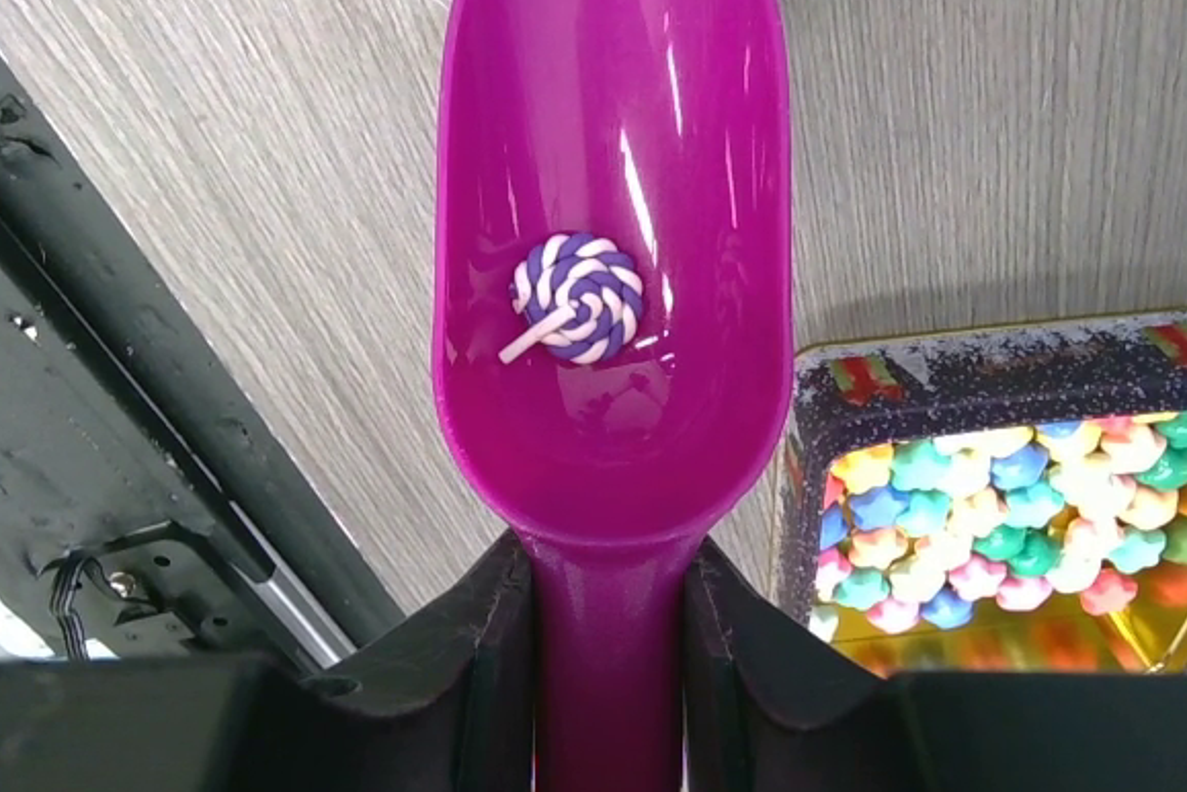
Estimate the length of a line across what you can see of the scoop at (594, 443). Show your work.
Real size ≈ 4.9 cm
Edges: (449, 443), (773, 443)
Apparent size = 773 − 449 = 324 px
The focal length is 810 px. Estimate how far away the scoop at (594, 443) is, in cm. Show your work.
Distance from the camera = focal length × real size / apparent size = 810 × 4.9 / 324 = 12.3 cm
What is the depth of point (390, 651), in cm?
8.4
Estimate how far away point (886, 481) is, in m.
0.303
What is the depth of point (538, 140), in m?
0.134
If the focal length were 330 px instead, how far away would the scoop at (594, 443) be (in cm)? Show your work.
Distance from the camera = focal length × real size / apparent size = 330 × 4.9 / 324 = 5.0 cm
